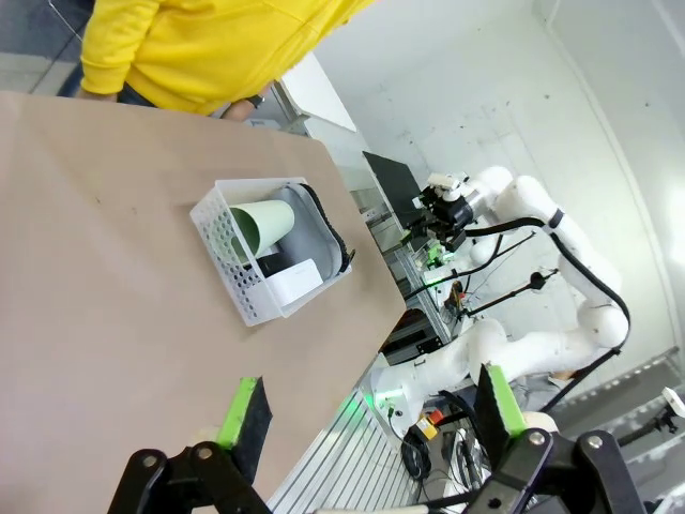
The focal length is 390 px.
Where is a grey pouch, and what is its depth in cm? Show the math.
Pixel: (313, 240)
Edge pixels: (279, 190), (329, 277)
Apparent span = sqrt((329 - 279)^2 + (277 - 190)^2) = 100 px
Actual span: about 18.3 cm
Distance = focal length * actual span / apparent span = 390 * 18.3 / 100 = 71.4 cm
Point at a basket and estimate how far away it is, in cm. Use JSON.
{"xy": [253, 297], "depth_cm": 53.0}
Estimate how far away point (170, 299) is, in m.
0.452
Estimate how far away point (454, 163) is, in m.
2.826
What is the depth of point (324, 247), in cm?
69.6
